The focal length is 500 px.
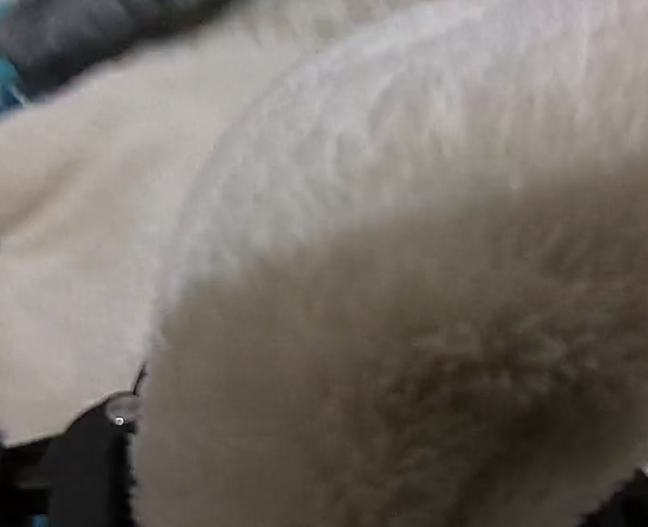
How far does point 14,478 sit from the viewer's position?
0.07 metres

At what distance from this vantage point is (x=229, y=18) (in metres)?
0.31

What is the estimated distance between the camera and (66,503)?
59 mm

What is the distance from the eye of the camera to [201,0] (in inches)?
11.53

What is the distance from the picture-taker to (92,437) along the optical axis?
74mm
